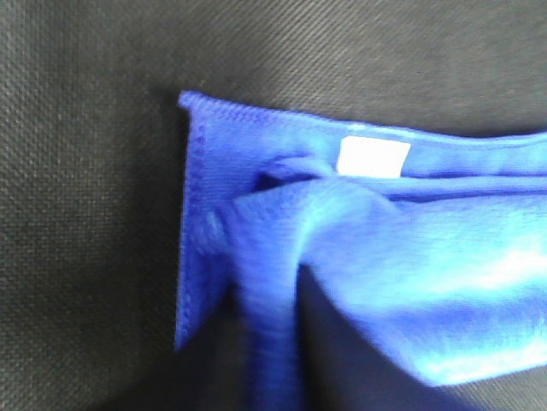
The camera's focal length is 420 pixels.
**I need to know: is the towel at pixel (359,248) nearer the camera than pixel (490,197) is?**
yes

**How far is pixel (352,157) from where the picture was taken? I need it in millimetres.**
142 millimetres, roughly.

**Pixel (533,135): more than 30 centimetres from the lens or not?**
no

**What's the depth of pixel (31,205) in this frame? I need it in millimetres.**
Estimated at 124 millimetres.

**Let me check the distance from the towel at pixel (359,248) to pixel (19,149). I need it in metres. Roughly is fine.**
Somewhere around 0.11 metres.

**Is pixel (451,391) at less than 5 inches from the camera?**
yes

